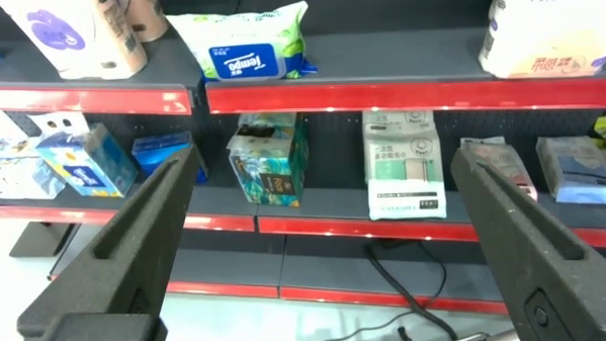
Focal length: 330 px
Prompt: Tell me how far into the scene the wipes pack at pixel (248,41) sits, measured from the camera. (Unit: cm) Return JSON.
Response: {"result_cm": 45.1}

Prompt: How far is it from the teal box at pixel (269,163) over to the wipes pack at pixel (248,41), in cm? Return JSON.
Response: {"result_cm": 28.7}

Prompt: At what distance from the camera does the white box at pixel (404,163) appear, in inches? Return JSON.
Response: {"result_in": 30.3}

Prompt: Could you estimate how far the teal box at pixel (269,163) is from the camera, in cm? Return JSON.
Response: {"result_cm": 68.9}

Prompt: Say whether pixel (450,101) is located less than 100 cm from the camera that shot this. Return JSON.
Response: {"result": true}

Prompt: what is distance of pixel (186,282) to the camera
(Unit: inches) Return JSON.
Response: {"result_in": 41.2}

